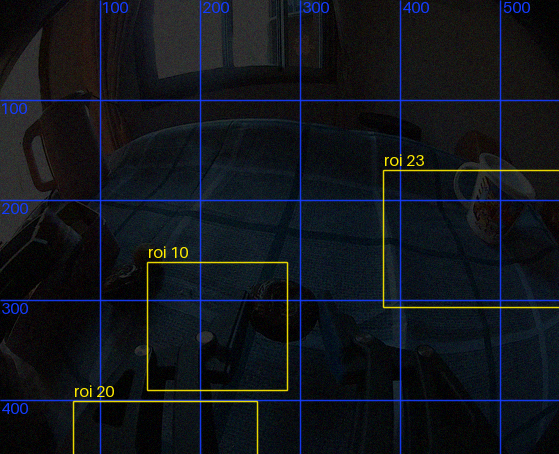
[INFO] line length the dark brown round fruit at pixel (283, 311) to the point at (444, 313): 13.8 centimetres
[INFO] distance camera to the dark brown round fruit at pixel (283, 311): 10.5 centimetres
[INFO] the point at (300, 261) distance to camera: 17.8 centimetres
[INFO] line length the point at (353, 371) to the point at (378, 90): 249.2 centimetres
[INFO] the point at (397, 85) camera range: 150.6 centimetres
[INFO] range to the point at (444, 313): 13.2 centimetres
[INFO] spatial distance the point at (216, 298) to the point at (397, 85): 242.7 centimetres
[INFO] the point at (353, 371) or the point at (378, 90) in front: the point at (353, 371)
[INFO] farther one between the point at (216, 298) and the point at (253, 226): the point at (253, 226)
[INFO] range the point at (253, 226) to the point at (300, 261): 6.3 centimetres
